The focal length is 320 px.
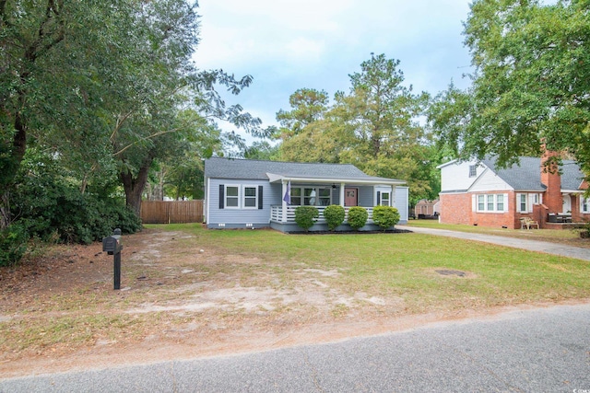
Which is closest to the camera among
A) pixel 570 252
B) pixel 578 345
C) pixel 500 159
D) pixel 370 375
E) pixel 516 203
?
pixel 370 375

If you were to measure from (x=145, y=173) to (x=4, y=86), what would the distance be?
478 inches

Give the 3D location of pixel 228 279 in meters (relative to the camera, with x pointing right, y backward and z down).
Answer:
(-1.24, -6.01, 1.54)

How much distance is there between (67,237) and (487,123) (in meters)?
14.1

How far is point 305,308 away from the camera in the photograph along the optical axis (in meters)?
4.36

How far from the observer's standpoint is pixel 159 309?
168 inches

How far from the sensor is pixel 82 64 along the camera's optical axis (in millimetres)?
5949

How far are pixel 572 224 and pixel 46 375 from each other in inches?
999

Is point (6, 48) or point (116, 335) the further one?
point (6, 48)

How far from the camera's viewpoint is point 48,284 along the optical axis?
18.1 feet

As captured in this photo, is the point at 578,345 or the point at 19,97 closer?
the point at 578,345

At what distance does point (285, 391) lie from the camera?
2426 mm

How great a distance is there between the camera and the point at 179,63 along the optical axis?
38.2ft

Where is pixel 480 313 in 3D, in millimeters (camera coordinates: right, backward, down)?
(2446, -4254, 1542)

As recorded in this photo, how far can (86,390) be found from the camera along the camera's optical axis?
2.43 m

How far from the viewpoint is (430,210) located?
44.2 metres

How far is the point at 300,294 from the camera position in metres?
5.02

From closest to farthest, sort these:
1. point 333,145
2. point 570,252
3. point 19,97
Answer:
point 19,97, point 570,252, point 333,145

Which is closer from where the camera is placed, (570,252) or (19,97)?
(19,97)

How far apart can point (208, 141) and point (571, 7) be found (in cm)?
1261

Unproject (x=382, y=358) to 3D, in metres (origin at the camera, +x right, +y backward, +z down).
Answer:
(0.80, -2.97, 1.49)

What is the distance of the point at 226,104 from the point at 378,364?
26.2 feet

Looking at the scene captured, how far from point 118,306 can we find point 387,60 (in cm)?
2983
